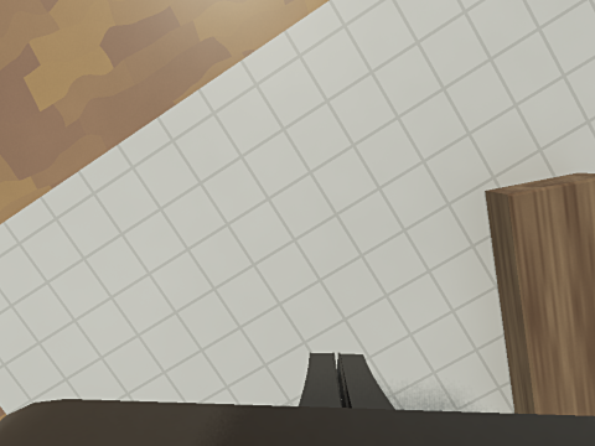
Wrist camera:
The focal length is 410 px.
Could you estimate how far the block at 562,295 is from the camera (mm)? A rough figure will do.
about 169 mm
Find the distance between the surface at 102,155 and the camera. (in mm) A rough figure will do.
about 189 mm
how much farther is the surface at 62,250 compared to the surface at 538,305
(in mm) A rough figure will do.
about 26 mm
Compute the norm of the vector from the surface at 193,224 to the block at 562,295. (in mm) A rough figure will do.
about 163 mm
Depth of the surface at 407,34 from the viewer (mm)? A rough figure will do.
about 178 mm
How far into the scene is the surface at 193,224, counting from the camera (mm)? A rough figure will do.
about 193 mm
